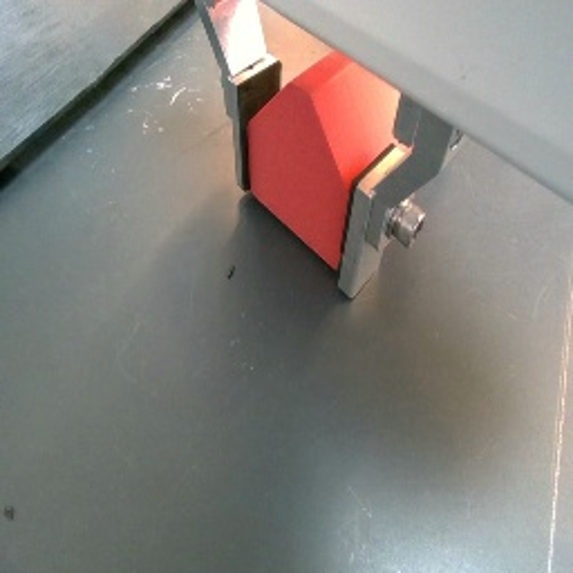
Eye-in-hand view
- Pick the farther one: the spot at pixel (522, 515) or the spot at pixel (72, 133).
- the spot at pixel (72, 133)
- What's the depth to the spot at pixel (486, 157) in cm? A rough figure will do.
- 17 cm
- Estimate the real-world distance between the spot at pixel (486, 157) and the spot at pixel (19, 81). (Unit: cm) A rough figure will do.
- 24 cm
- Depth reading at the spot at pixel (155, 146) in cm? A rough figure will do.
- 19 cm
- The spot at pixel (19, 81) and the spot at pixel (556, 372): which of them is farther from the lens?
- the spot at pixel (19, 81)
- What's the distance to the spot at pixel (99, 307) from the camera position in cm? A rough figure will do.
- 14 cm
